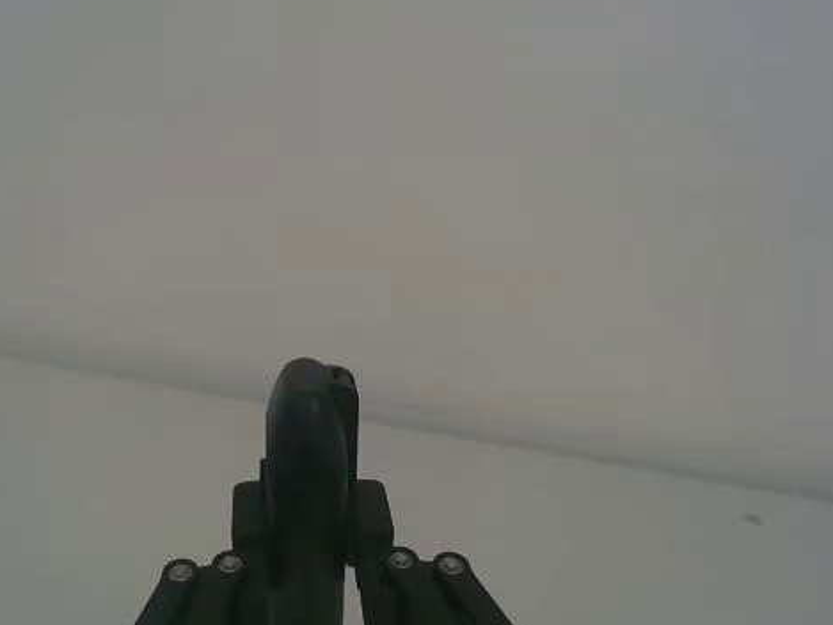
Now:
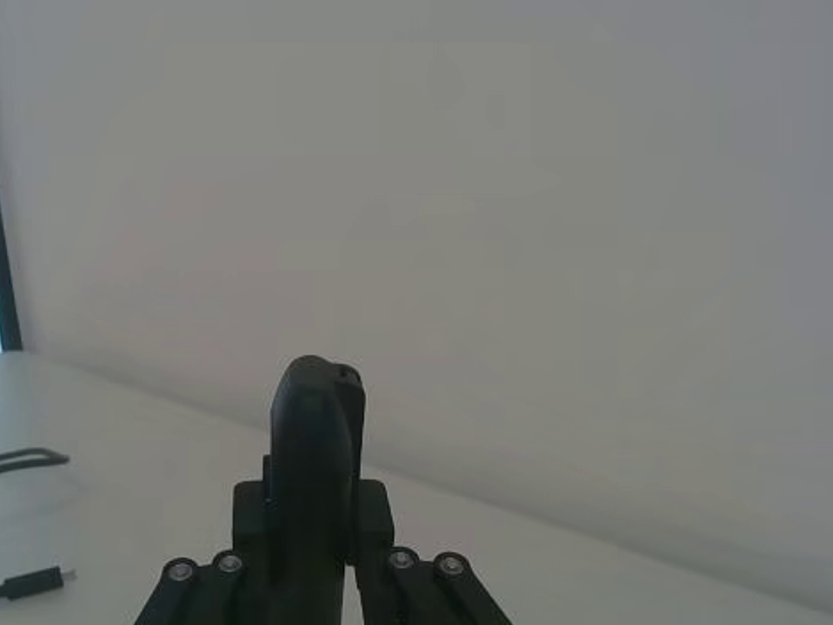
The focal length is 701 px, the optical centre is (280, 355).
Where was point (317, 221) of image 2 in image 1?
[74, 163]
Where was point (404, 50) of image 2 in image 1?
[142, 9]
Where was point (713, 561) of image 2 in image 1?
[408, 418]
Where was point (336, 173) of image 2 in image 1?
[89, 118]
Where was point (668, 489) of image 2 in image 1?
[375, 368]
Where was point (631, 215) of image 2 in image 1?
[334, 157]
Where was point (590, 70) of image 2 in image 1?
[297, 38]
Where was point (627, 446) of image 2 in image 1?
[345, 339]
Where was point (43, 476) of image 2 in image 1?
out of view
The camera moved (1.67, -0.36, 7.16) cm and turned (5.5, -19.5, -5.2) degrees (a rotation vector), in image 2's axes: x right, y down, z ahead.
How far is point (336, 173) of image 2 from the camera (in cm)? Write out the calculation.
In image 1: (89, 118)
Lens distortion: small
With the camera's turn undone = (89, 118) rotated by (-5.5, 19.5, 5.2) degrees = (352, 192)
Disparity in y = 192 − 173 = 19 px
Pixels from centre = 192 − 355 = -163 px
Depth = (focal length × move down − pixels from centre × move ahead) ÷ disparity = (701 × (-0.36) − (-163) × 7.16) ÷ 19 = (-252.36 − (-1167.08)) ÷ 19 = 914.72 ÷ 19 = 48.1 cm
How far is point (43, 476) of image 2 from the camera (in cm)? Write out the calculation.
In image 1: out of view, so can't triangulate
Estimated depth ≈ 48.5 cm
